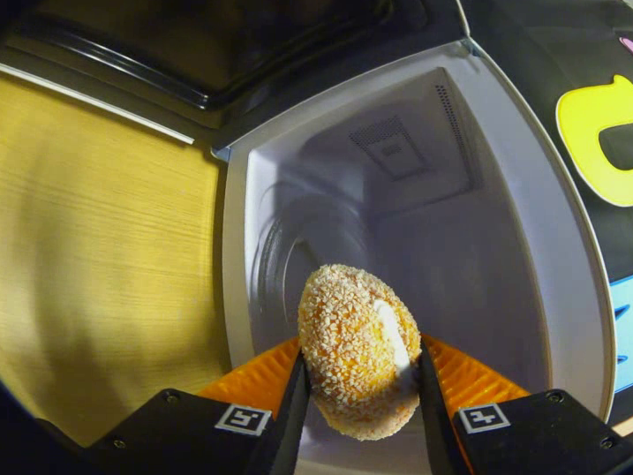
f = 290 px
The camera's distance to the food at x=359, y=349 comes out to 108 mm.
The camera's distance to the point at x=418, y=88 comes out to 148 mm.
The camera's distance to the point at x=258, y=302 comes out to 174 mm.
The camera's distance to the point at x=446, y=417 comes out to 67 mm.
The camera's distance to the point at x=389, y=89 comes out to 150 mm.
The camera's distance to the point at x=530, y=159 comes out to 90 mm.
